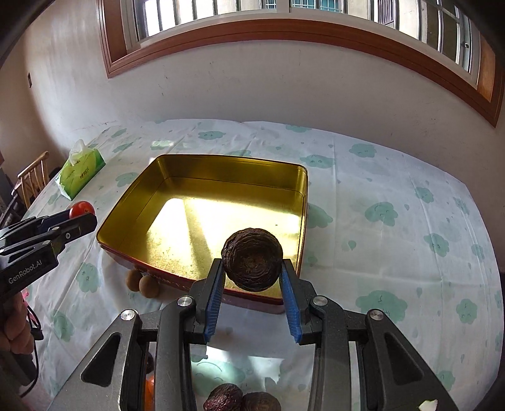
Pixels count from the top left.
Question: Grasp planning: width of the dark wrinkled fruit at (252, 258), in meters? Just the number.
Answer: 0.036

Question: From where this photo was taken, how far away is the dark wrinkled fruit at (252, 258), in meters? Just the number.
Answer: 0.110

